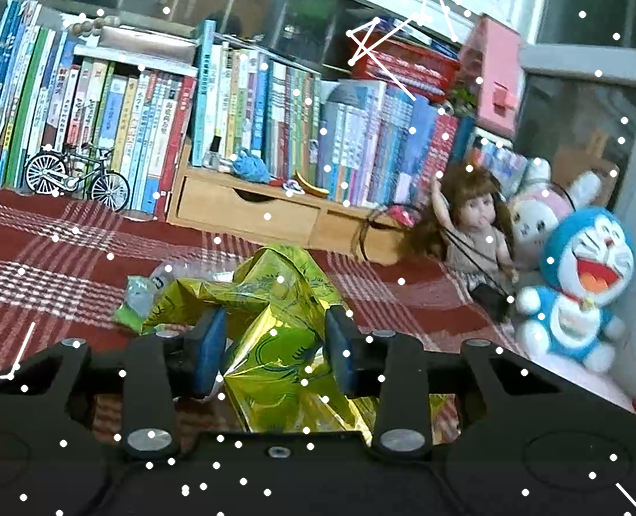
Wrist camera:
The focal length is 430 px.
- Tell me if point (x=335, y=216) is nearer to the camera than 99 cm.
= yes
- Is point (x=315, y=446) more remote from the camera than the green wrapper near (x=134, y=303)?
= no
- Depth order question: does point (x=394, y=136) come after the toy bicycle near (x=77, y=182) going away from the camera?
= yes
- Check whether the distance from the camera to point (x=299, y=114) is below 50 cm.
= no
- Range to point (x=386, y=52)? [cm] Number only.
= 72.6
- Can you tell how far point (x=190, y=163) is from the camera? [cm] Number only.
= 66.2
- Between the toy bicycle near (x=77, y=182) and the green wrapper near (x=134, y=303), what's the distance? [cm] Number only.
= 39.2
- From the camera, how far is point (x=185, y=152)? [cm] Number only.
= 64.5
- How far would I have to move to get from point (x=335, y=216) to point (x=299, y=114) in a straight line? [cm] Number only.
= 19.1
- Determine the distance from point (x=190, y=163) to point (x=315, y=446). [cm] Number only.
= 65.7
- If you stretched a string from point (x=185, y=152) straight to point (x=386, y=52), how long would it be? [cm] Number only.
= 41.0
